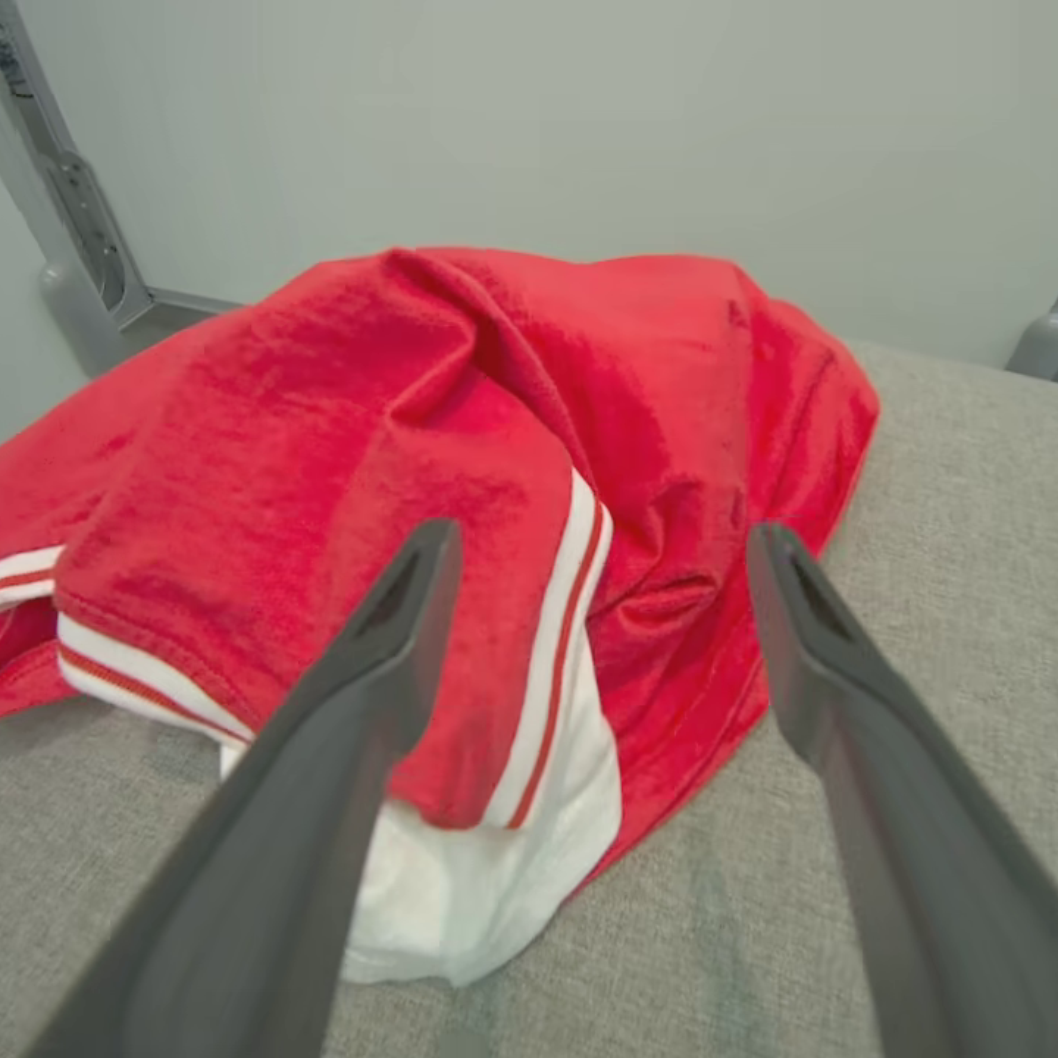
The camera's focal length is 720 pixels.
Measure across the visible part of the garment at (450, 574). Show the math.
Physical size ≈ 23.1 cm
Opposite edges: (89, 385), (746, 729)
Apparent size = √((746 − 89)² + (729 − 385)²) = 742 px
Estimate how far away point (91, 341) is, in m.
0.644
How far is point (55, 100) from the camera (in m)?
0.736
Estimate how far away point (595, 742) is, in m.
0.166
